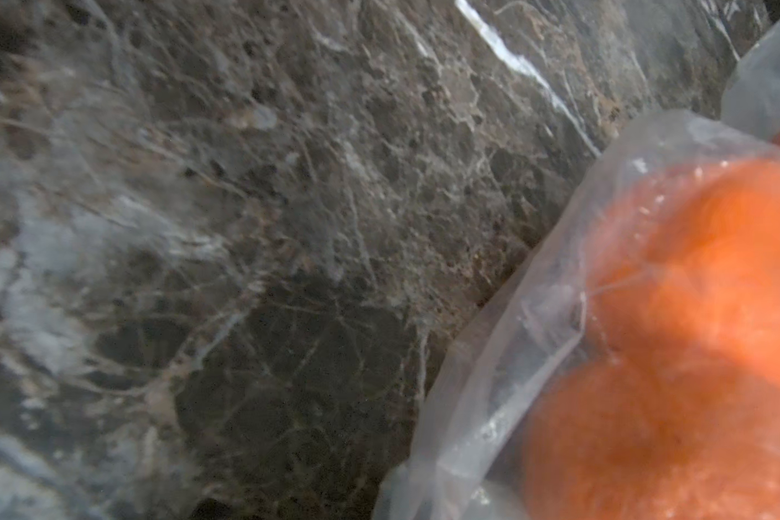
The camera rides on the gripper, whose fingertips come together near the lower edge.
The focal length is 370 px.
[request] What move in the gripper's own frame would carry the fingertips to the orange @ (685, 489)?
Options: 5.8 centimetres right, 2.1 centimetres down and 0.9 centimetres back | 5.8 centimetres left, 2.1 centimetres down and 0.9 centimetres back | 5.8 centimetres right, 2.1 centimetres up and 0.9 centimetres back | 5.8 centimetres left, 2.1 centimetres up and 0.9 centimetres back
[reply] 5.8 centimetres right, 2.1 centimetres up and 0.9 centimetres back
